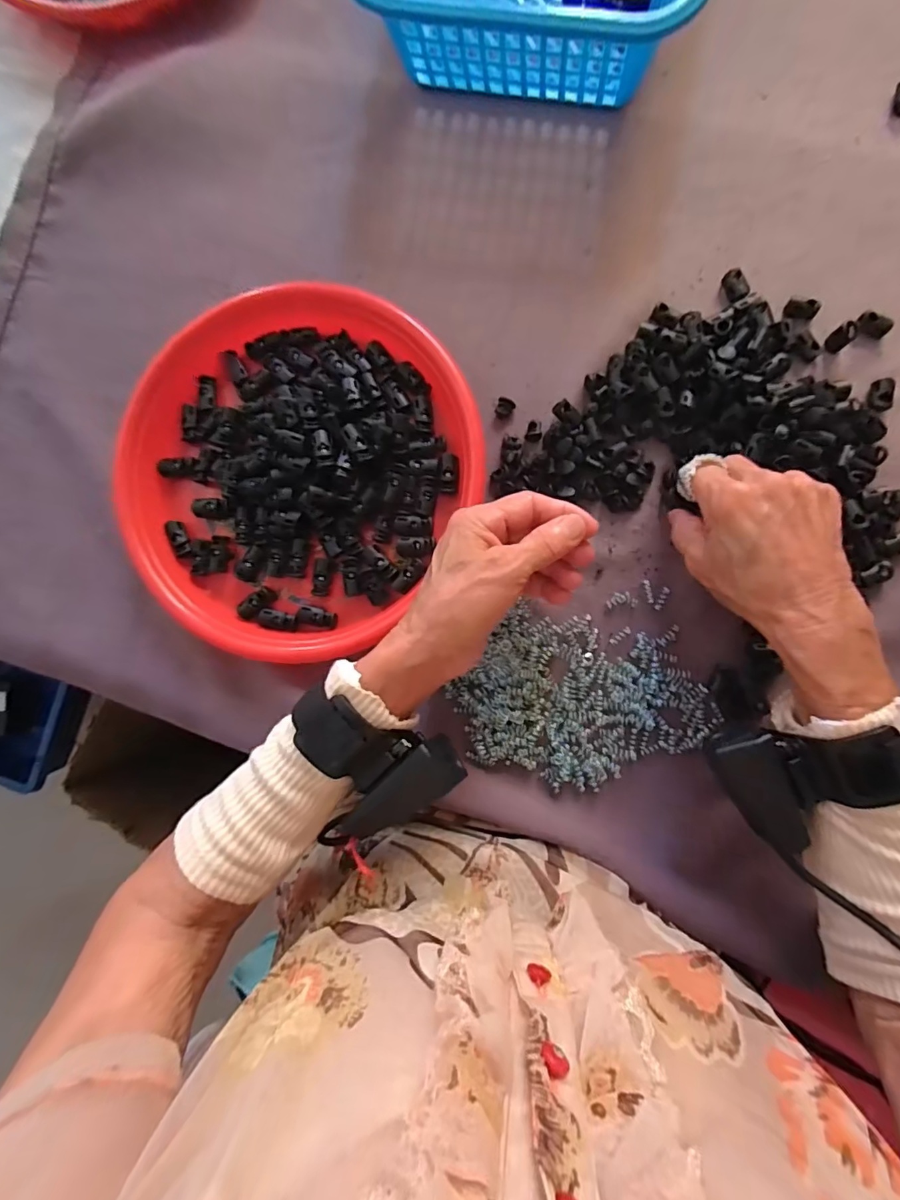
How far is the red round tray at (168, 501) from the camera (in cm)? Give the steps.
Opposite edges: (298, 282), (298, 664)
Real span: about 27.0 cm
Apparent span = 664 - 282 = 382 px
Focal length: about 510 px
Depth = focal length * real span / apparent span = 510 * 27.0 / 382 = 36.0 cm
